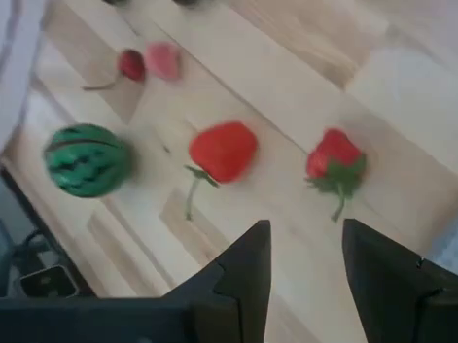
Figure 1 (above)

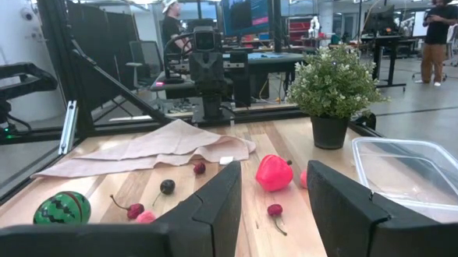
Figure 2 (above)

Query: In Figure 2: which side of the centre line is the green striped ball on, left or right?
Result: Left
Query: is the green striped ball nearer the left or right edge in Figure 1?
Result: Left
